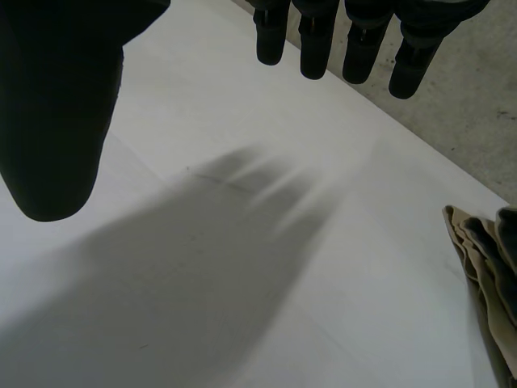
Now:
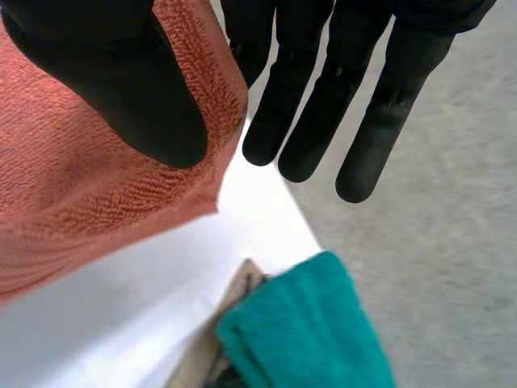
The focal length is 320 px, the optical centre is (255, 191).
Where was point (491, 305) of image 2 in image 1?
out of view
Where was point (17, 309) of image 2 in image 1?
[278, 339]
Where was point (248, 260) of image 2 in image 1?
[448, 207]
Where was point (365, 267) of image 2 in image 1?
out of view
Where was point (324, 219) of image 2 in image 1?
[475, 148]
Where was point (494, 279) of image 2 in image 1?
out of view
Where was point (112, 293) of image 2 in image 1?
[360, 284]
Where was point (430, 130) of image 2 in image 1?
out of view
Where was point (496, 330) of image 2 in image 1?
out of view
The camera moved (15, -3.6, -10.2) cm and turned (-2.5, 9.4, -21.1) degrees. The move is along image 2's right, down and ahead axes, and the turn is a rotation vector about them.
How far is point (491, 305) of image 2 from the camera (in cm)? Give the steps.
In image 1: out of view, so can't triangulate
Depth ≈ 60.4 cm
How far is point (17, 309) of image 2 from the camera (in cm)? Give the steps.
In image 1: (278, 339)
Lens distortion: small
With the camera's turn undone = (278, 339) rotated by (2.5, -9.4, 21.1) degrees = (174, 314)
Parallax in x = 174 - 17 = 157 px
Pixels from centre = 174 - 255 = -81 px
Depth = (focal length * move right - pixels from centre * move ahead) / parallax = (320 * 15 - (-81) * (-10.2)) / 157 = (4800 - 826.2) / 157 = 3973.8 / 157 = 25.3 cm
